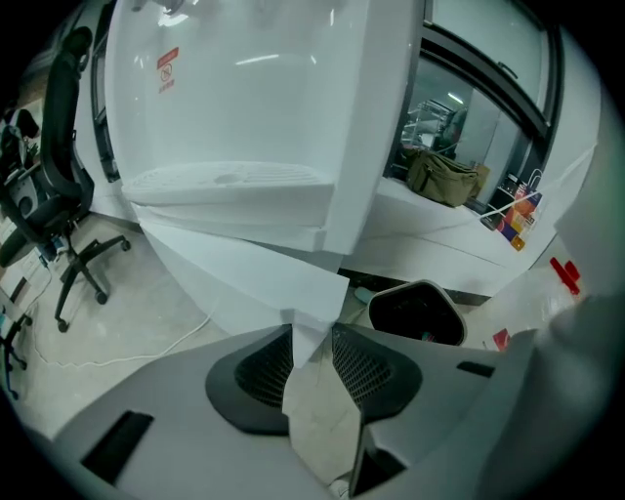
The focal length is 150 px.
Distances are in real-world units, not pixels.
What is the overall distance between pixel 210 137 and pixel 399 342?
20.1cm

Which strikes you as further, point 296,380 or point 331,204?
point 296,380

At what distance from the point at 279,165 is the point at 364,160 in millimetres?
61

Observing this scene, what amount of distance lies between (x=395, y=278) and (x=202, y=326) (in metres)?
0.700

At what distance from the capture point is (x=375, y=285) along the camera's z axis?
1.806 feet

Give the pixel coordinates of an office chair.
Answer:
(62,147)

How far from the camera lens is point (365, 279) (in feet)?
1.778

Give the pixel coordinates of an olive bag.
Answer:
(444, 179)

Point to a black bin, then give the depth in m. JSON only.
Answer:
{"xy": [427, 284], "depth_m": 0.352}

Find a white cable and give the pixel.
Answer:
[168,350]

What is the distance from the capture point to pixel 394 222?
1.270 ft

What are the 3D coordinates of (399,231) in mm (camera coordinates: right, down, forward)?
(264, -56, 400)

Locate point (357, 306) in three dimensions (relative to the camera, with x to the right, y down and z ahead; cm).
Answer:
(17.5, 21.0, 52.2)

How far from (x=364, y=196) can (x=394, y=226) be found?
14.71 inches

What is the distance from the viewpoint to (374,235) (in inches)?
16.78

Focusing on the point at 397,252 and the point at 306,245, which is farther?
the point at 397,252

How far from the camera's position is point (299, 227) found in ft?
0.344

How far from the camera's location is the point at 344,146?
0.238ft

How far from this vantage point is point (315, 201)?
91mm

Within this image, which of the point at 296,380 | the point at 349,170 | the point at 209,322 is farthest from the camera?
the point at 209,322

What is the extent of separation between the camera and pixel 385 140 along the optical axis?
0.063 metres
